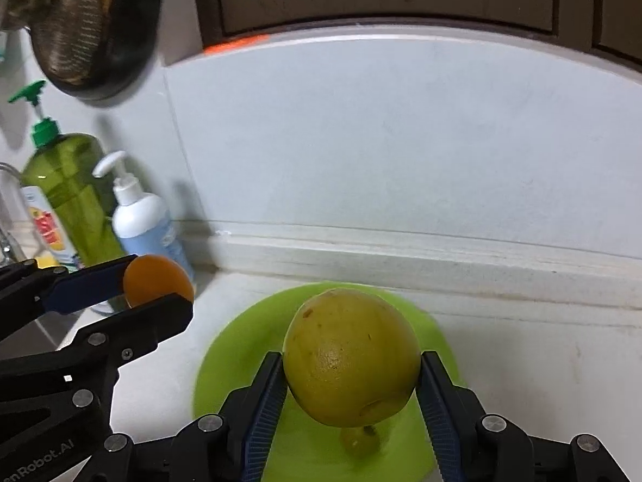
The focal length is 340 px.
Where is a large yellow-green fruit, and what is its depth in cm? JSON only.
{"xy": [350, 352], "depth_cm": 9.9}
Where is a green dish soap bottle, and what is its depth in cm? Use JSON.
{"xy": [73, 205], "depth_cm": 24.2}
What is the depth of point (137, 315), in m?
0.11
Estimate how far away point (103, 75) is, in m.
0.23
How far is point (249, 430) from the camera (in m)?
0.08
